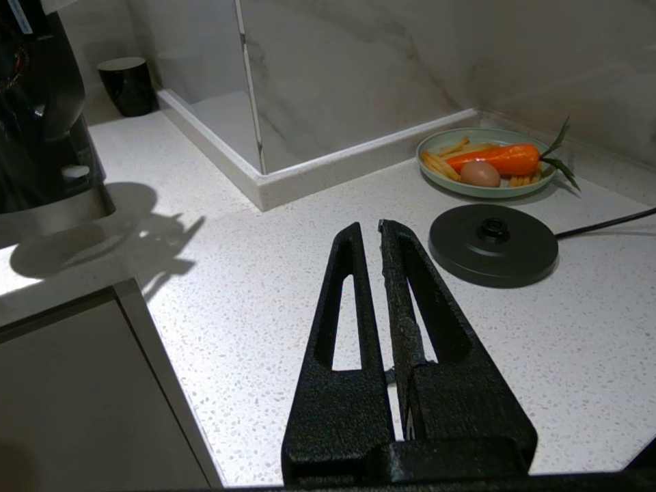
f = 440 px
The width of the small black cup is 8.7 cm.
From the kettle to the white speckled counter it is 25.0 cm.
